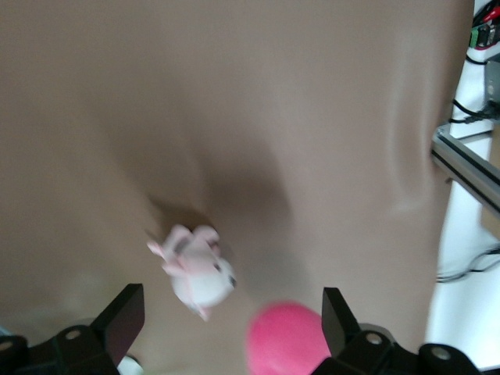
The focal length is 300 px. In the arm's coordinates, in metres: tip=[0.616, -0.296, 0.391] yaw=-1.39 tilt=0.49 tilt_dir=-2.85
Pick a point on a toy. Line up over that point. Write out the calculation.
Toy: pixel (201, 277)
Going straight down, the gripper lands at: (230, 99)
Error right in the picture ~ -0.068 m
Error up in the picture ~ -0.289 m
Picture right, in the arm's axes = (cos(yaw), sin(yaw)) = (cos(-1.39), sin(-1.39)) = (0.180, -0.984)
Picture up, in the arm's axes = (-sin(yaw), cos(yaw)) = (0.984, 0.180)
Move = error right * picture right + error up * picture up = -0.068 * (0.180, -0.984) + (-0.289) * (0.984, 0.180) = (-0.297, 0.015) m
New position = tip + move = (0.616, -0.296) + (-0.297, 0.015) = (0.319, -0.281) m
Distance to move = sqrt((-0.297)**2 + 0.015**2) = 0.297 m
Lined up to begin with (within 0.02 m)? 0.297 >= 0.02, so no
